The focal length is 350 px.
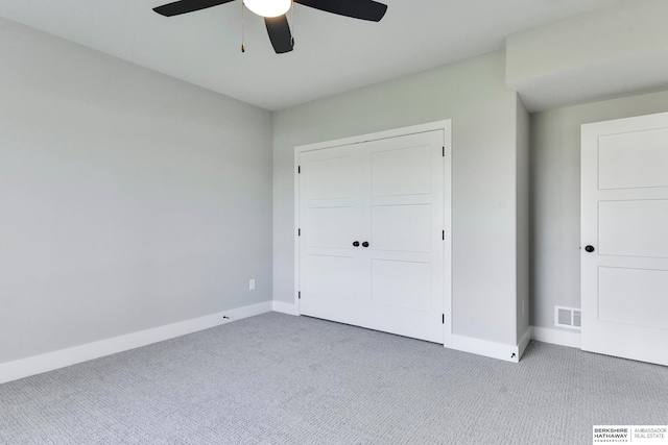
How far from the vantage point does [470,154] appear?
3.14 meters

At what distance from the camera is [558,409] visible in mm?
2139

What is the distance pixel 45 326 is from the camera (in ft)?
8.87

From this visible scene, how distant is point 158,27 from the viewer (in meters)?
2.64

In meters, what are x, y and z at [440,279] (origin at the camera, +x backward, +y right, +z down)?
(-3.30, 1.01, 0.54)

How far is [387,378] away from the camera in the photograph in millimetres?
2561

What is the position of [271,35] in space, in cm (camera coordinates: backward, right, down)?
(-212, -38, -114)

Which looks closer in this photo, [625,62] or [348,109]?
[625,62]

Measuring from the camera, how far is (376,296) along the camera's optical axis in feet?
12.2

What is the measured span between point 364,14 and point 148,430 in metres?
2.57

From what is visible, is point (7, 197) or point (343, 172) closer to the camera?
point (7, 197)

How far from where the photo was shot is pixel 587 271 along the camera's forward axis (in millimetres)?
3072

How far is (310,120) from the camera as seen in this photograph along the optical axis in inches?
167

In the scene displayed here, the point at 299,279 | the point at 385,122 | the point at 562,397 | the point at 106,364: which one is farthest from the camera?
the point at 299,279

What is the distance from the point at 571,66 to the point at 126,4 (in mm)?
3143

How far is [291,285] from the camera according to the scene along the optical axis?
4426 millimetres

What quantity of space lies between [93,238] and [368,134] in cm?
276

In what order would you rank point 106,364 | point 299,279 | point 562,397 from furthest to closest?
1. point 299,279
2. point 106,364
3. point 562,397

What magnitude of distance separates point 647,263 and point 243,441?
328cm

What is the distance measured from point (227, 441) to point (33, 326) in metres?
1.94

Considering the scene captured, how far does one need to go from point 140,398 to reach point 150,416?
27 centimetres

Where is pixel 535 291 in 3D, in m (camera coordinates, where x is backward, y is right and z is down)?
(-3.48, 2.01, 0.69)

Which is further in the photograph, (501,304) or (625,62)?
(501,304)
